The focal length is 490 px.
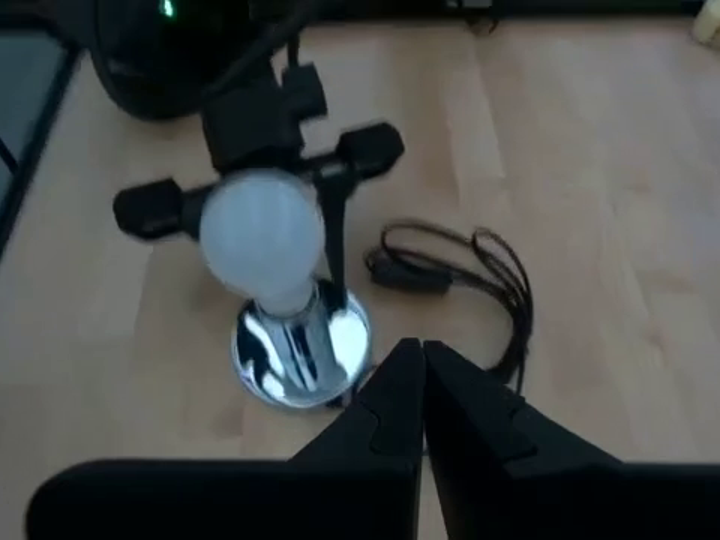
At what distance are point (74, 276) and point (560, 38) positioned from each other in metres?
0.551

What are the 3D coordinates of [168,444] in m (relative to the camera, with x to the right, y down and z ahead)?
(-0.128, 0.117, 0.325)

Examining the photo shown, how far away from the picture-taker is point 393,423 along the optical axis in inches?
2.62

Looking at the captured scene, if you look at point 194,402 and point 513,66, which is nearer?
point 194,402

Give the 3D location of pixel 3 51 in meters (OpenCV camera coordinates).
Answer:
(-0.391, -0.240, 0.537)

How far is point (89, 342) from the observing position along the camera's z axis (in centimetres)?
36.3

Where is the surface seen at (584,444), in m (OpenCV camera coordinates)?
(0.029, 0.022, 0.061)

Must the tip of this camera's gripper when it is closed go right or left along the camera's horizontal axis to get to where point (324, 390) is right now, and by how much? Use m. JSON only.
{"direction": "left", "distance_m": 0.037}

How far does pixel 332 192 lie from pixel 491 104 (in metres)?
0.253

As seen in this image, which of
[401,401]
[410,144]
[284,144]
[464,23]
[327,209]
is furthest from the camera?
[464,23]

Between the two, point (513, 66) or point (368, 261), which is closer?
point (368, 261)

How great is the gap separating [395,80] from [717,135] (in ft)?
1.062

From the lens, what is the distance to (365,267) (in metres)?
0.392

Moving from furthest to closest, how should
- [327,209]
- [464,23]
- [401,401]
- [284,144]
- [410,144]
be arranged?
[464,23] > [410,144] > [327,209] > [284,144] > [401,401]

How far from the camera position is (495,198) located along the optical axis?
42.7 cm

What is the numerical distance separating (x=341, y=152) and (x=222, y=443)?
0.690 feet

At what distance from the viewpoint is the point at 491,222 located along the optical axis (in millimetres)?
414

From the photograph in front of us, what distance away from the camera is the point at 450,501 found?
0.259 ft

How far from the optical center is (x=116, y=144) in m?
0.466

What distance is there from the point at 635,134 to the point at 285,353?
0.395 meters

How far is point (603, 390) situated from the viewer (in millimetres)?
338

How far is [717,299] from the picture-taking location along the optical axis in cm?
37.4

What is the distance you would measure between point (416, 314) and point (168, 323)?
18.8 centimetres

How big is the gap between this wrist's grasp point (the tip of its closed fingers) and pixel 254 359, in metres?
0.253

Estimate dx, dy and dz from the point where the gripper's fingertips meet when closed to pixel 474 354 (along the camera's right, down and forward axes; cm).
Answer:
(7.1, 4.3, 24.5)

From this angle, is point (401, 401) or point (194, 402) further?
point (194, 402)

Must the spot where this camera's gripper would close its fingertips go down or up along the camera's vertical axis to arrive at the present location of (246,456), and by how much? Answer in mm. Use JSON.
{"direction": "down", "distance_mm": 104}
